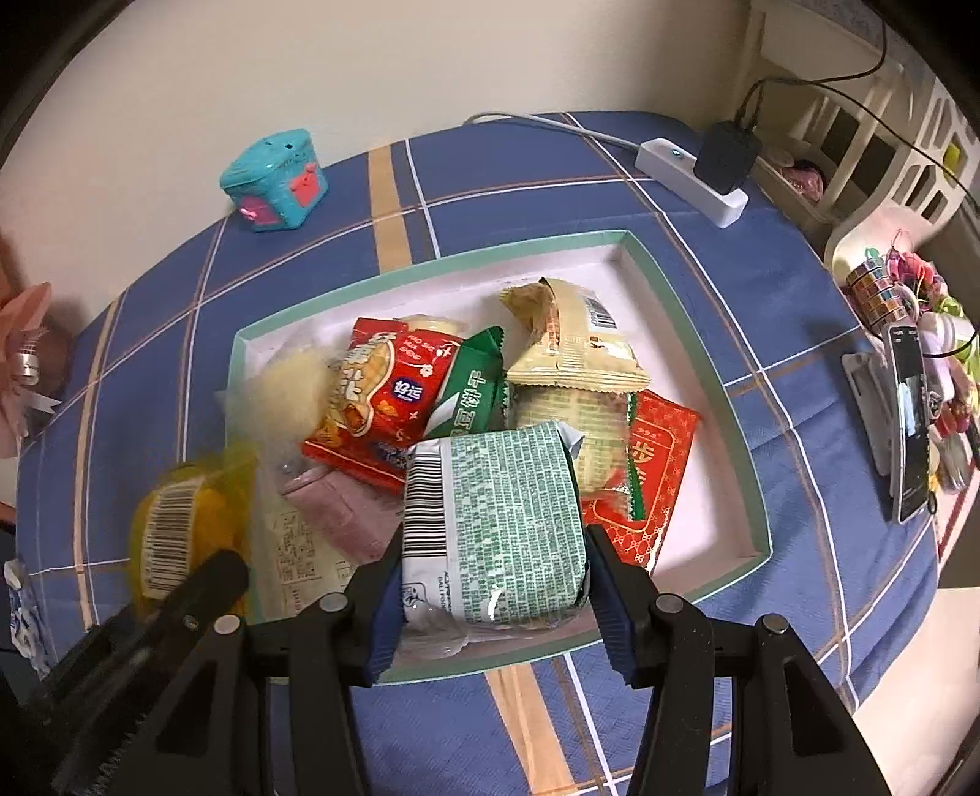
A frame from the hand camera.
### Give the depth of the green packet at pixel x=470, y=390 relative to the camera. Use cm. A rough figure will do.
18cm

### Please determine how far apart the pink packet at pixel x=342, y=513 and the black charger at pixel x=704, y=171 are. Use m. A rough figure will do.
0.39m

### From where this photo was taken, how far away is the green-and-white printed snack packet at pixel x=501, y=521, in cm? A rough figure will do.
10cm

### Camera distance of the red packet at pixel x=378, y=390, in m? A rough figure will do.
0.17m

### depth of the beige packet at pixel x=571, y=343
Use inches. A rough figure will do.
6in

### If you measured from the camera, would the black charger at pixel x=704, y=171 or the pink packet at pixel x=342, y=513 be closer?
The pink packet

